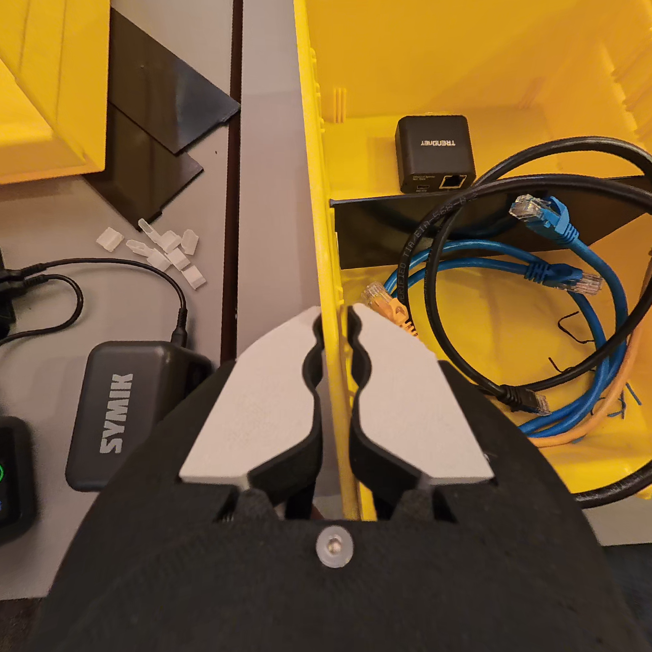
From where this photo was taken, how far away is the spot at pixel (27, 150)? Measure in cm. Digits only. 21.1
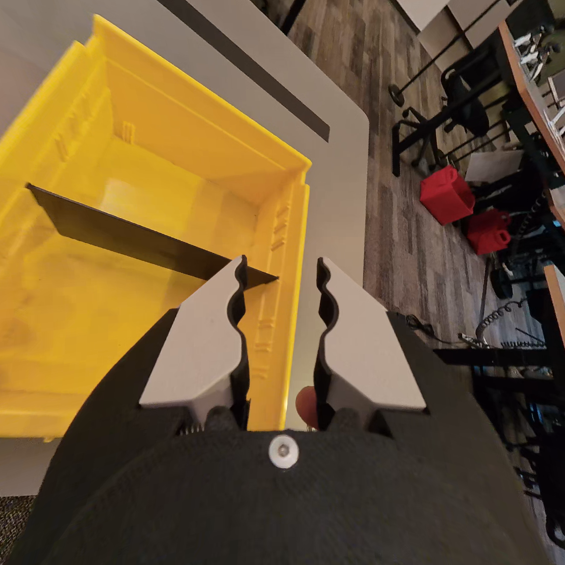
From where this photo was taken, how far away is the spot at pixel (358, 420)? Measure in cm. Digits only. 5.8
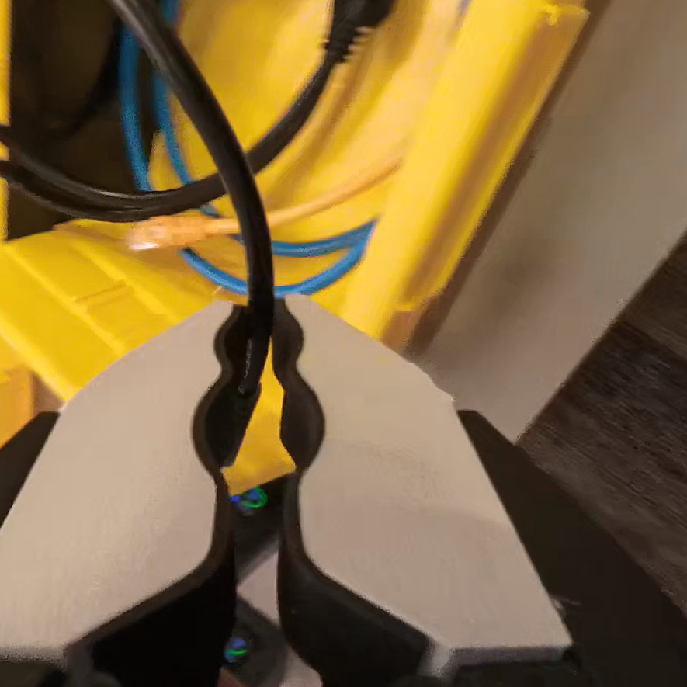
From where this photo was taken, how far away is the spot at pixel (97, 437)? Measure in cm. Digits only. 8.5
